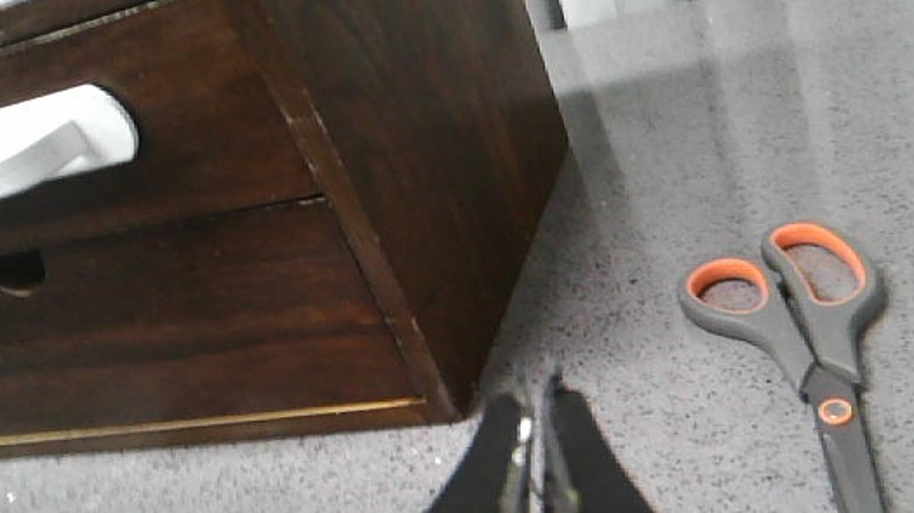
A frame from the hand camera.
What's the depth to the scissors seen at [806, 327]? Answer: 12.9 in
What's the depth to the drawer seen at [242, 317]? Answer: 13.6 in
Does the scissors seen at [806, 327] appear on the left or right relative to the tool tip? Answer: right
Would lining up on the drawer seen at [242, 317] mean heading right? (yes/no) Answer: no
